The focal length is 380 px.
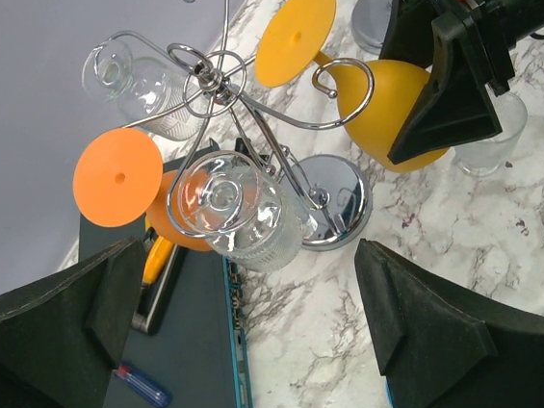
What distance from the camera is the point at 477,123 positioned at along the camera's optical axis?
26.9 cm

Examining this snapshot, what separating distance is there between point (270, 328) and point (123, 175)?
35.0cm

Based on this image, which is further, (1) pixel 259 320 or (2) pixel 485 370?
(1) pixel 259 320

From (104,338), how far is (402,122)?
0.255m

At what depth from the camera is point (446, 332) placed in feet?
0.264

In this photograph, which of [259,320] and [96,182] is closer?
[96,182]

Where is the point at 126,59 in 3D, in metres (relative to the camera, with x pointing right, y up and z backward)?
(-0.122, 0.121, -0.311)

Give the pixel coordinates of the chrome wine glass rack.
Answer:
(220,69)

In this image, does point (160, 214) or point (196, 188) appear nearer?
point (196, 188)

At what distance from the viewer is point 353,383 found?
1.593ft

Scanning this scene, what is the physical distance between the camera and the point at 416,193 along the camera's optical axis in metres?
0.526

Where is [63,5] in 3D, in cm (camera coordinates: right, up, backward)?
(-30.4, 29.0, -53.6)

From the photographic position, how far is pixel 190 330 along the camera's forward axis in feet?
1.783

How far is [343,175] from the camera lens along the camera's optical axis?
0.557 metres

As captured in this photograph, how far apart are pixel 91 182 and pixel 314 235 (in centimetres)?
34.1

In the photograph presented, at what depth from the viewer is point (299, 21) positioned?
251 mm

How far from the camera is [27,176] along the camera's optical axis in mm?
619

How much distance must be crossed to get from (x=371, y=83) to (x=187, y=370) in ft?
1.483
